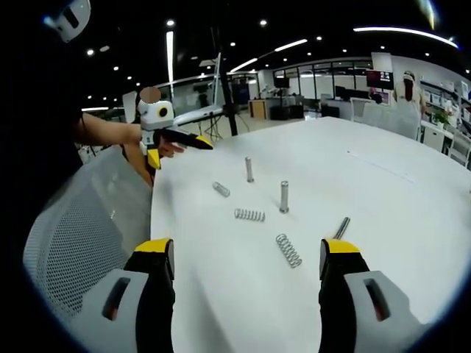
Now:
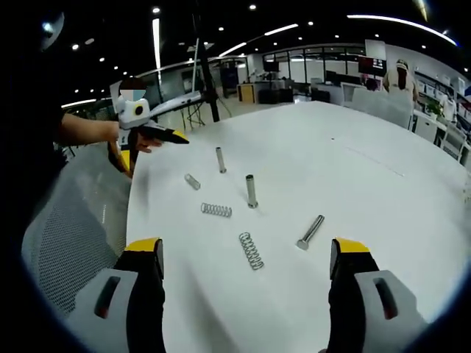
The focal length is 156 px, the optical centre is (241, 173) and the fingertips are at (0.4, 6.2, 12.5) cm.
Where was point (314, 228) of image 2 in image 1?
[343, 228]
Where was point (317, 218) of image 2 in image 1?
[344, 219]
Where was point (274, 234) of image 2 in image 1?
[307, 235]
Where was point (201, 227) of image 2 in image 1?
[233, 231]
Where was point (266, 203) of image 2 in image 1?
[297, 208]
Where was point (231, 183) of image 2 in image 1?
[260, 191]
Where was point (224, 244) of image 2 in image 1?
[258, 246]
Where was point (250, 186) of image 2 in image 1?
[284, 192]
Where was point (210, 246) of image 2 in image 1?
[247, 248]
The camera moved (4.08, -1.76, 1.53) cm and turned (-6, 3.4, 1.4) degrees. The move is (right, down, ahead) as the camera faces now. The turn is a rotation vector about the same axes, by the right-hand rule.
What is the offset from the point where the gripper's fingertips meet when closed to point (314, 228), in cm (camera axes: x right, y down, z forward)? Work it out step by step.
Match in image 1: (343, 228)
Lens distortion: too large to triangulate
Estimated depth ≈ 18.8 cm
Right of the camera ≈ 10.0 cm
Down from the camera ≈ 7.4 cm
Offset = (right, down, depth) - fingertips = (10.0, 7.4, 18.8) - (0.4, 6.2, 12.5) = (9.6, 1.2, 6.3) cm
Between the fingers? no
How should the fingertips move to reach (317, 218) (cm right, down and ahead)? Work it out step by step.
Match in image 1: (344, 219)
Lens distortion: too large to triangulate
Estimated depth ≈ 20.1 cm
Right of the camera ≈ 11.0 cm
Down from the camera ≈ 6.4 cm
Offset = (right, down, depth) - fingertips = (11.0, 6.4, 20.1) - (0.4, 6.2, 12.5) = (10.6, 0.2, 7.6) cm
Between the fingers? no
